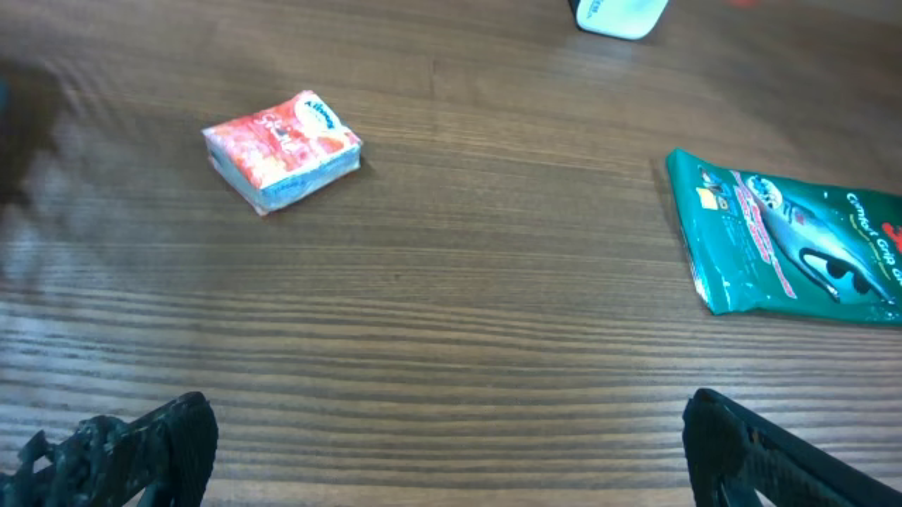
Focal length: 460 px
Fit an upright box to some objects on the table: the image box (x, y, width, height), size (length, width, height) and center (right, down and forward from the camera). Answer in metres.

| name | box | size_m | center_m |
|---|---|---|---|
| red white tissue pack | [203, 92, 159, 123] | [0.070, 0.054, 0.030] | [-0.096, -0.055, 0.266] |

